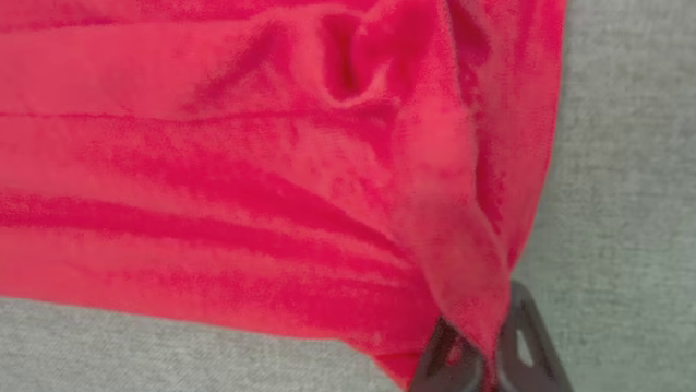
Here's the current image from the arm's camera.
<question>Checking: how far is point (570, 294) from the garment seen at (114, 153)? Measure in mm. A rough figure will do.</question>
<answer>102 millimeters or so.</answer>
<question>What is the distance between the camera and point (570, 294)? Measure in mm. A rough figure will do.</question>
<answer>Close to 107 millimeters.</answer>
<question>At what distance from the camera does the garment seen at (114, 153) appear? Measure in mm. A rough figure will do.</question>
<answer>The depth is 131 millimeters.</answer>
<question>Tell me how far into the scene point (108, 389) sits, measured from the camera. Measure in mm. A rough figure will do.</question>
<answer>153 millimeters, roughly.</answer>
